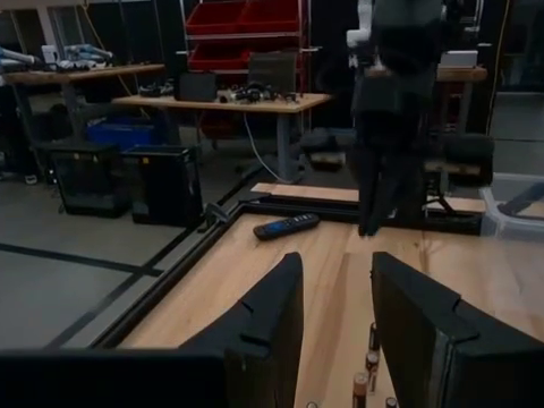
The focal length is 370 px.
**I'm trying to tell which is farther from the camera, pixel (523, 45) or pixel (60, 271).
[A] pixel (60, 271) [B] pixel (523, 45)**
[B]

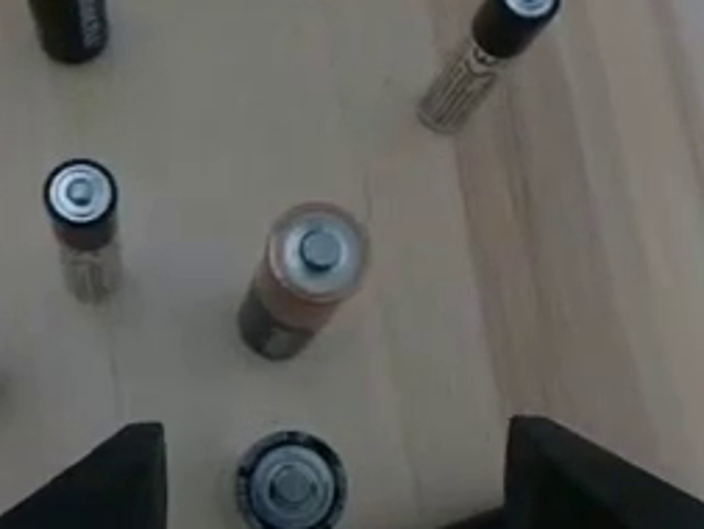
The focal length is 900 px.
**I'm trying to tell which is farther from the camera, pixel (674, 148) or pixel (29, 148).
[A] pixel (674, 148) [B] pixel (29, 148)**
[A]

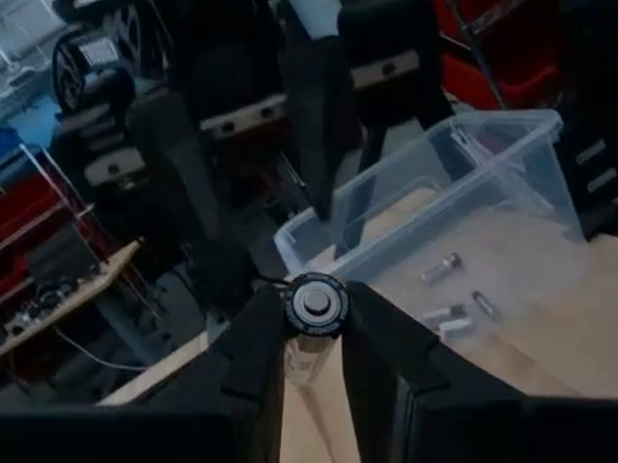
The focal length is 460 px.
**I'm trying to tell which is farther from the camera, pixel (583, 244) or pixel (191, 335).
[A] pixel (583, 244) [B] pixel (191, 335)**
[B]

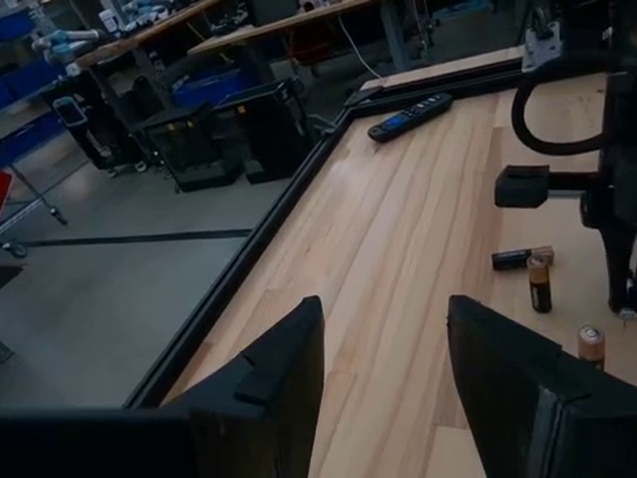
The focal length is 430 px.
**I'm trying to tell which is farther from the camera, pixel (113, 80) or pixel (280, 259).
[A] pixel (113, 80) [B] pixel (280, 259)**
[A]

